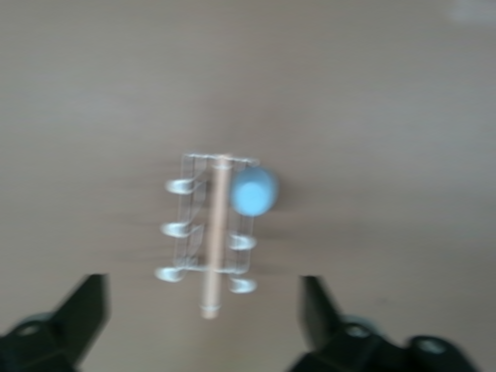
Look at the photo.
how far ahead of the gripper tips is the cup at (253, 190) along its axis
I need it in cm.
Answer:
33.7 centimetres
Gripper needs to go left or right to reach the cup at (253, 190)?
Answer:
right
